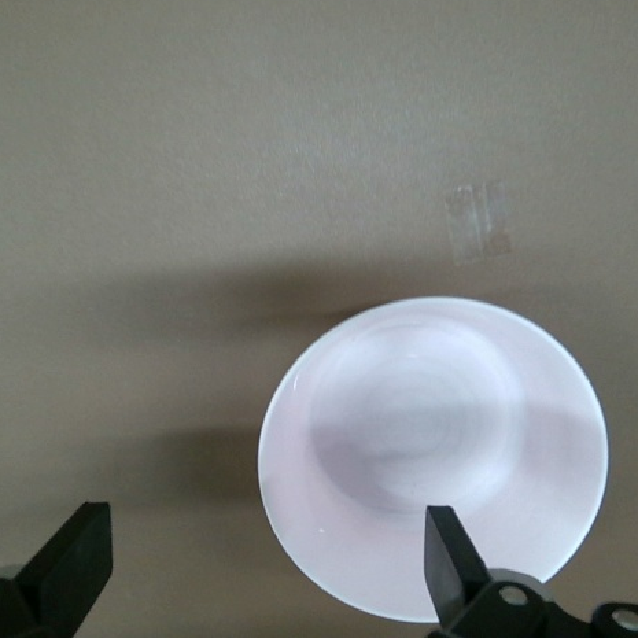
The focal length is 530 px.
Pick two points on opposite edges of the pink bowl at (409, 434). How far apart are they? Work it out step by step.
Actual size ≈ 12.3 cm
Edge pixels: (268, 516), (595, 394)
Size in pixels = √((595 - 268)² + (516 - 394)²) = 349 px
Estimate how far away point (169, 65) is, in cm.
20.7
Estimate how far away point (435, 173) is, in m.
0.211
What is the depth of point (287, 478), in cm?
20.8
